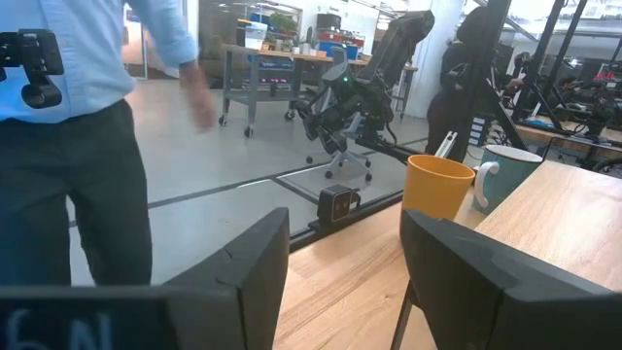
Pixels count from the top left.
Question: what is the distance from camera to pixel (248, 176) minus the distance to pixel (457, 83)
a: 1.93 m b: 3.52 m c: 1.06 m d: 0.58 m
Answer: a

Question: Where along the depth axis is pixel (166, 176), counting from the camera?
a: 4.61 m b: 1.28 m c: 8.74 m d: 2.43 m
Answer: d

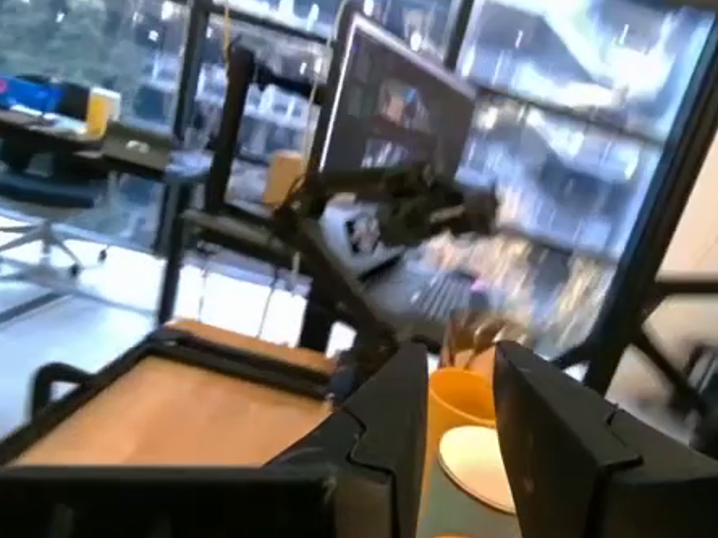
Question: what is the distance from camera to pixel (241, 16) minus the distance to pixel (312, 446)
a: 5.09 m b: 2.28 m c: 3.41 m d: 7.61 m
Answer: c

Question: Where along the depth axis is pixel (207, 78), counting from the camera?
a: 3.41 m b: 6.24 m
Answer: a

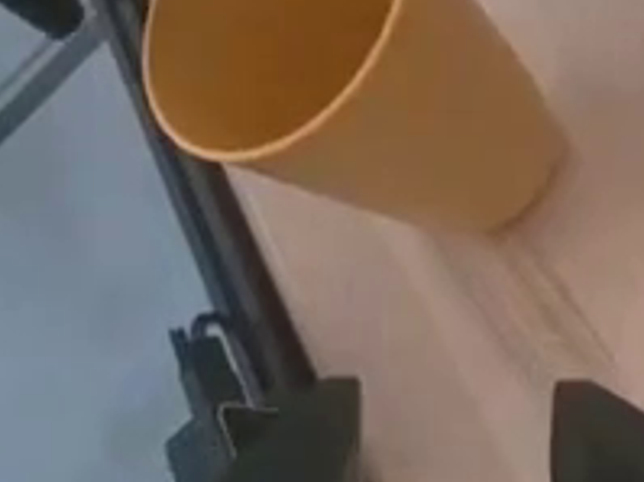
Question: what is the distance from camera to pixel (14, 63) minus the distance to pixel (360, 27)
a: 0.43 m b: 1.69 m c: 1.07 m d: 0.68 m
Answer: b

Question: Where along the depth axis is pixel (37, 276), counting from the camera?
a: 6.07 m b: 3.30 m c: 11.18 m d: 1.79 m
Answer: d

